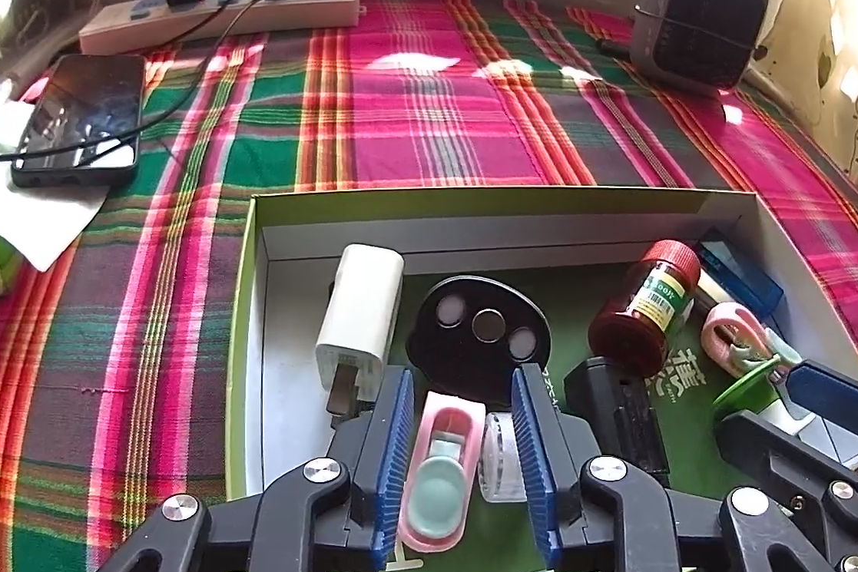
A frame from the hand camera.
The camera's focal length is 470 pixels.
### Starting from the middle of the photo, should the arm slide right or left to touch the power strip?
left

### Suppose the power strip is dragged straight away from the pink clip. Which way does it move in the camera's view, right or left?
left

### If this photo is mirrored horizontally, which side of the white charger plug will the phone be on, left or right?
right

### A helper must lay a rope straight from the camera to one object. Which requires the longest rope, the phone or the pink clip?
the phone

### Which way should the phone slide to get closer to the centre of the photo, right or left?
right

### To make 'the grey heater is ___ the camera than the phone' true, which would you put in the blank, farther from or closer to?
farther from

